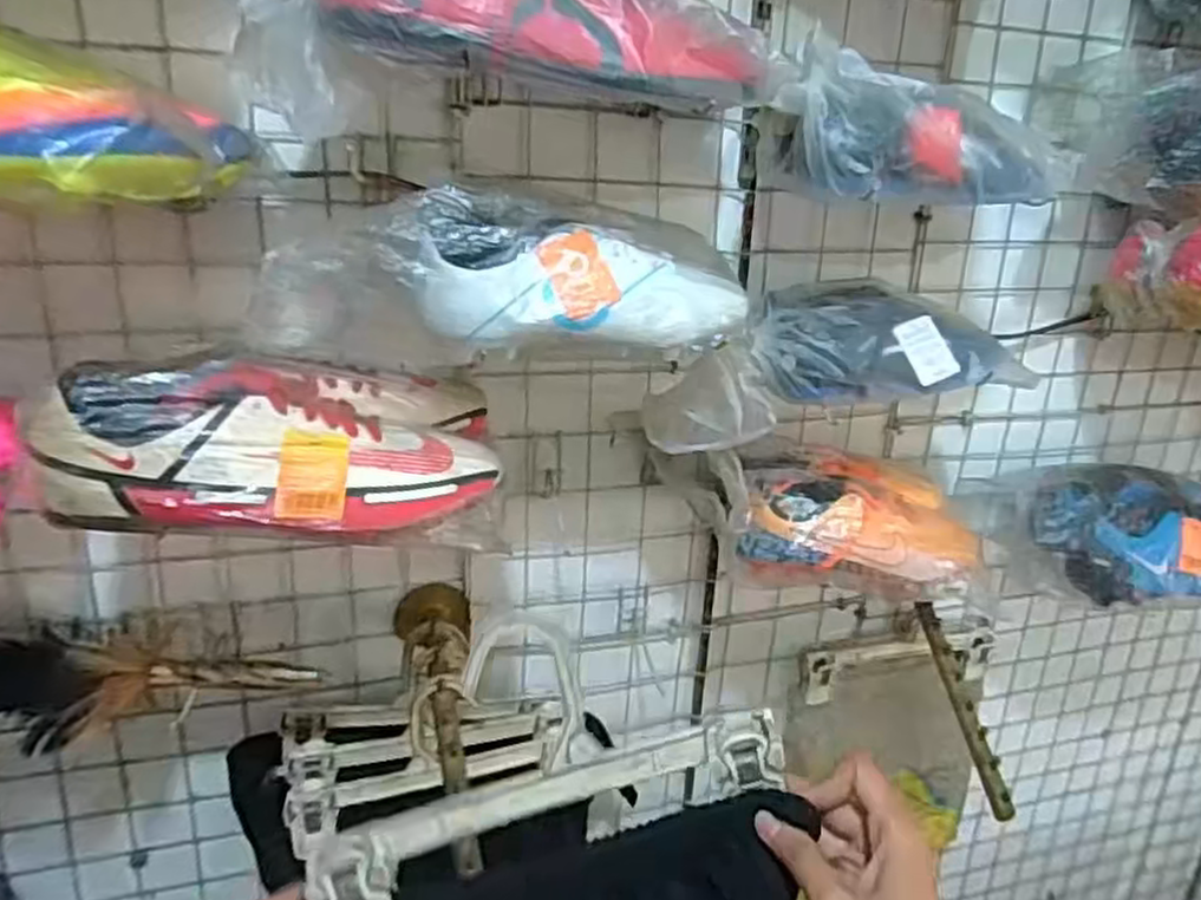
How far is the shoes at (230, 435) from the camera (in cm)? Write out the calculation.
Edges: (22, 439), (500, 457)
Actual size across the line of sight ≈ 33.1 cm
Size in pixels = sqrt((500 - 22)^2 + (457 - 439)^2) = 478 px
Focal length ≈ 840 px
Depth = focal length * actual size / size in pixels = 840 * 33.1 / 478 = 58.2 cm
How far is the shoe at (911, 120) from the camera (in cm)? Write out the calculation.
Edges: (773, 95), (1055, 196)
Actual size across the line of sight ≈ 23.3 cm
Size in pixels = sqrt((1055 - 773)^2 + (196 - 95)^2) = 300 px
Depth = focal length * actual size / size in pixels = 840 * 23.3 / 300 = 65.2 cm
